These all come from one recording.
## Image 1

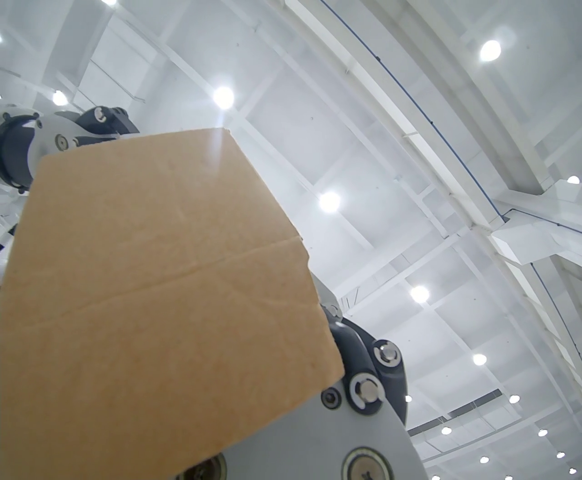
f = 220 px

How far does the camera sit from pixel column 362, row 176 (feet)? 19.4 ft.
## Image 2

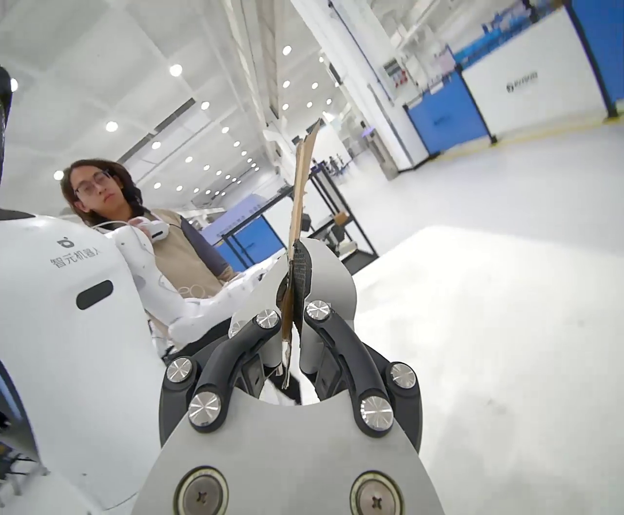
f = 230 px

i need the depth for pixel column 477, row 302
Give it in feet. 1.4 ft.
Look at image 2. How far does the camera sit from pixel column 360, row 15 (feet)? 11.0 ft.
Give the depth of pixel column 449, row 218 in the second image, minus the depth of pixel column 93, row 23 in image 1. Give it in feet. -8.9 ft.
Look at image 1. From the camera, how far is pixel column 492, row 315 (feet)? 18.9 ft.
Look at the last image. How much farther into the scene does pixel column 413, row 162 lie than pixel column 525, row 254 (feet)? 12.1 ft.
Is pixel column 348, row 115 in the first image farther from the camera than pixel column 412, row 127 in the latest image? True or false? True.
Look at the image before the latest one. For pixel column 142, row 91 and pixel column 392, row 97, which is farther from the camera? Pixel column 142, row 91.
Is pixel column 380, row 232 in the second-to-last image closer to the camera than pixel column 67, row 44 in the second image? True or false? False.
